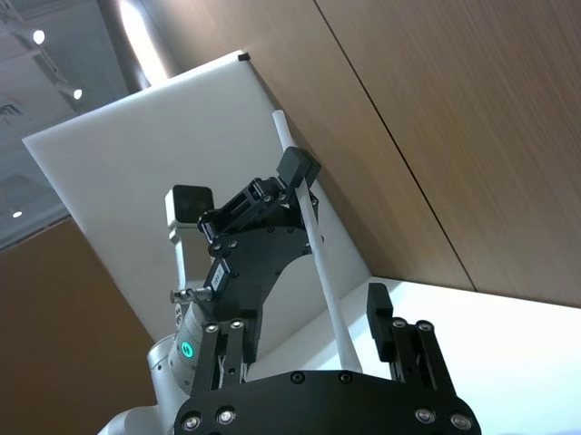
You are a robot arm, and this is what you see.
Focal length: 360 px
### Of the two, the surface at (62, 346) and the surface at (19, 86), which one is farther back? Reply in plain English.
Looks like the surface at (19, 86).

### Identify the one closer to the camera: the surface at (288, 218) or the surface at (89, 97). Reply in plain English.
The surface at (288, 218), by the look of it.

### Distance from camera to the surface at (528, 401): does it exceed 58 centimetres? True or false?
False

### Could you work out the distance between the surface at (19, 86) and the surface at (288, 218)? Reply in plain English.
Around 325.2 centimetres, point to point.

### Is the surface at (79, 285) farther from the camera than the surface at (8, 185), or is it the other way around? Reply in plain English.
the surface at (8, 185)

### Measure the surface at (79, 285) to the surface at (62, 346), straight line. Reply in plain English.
Around 13.0 centimetres, point to point.

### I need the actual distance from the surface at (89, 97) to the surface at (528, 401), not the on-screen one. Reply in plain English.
Straight line: 321.2 centimetres.

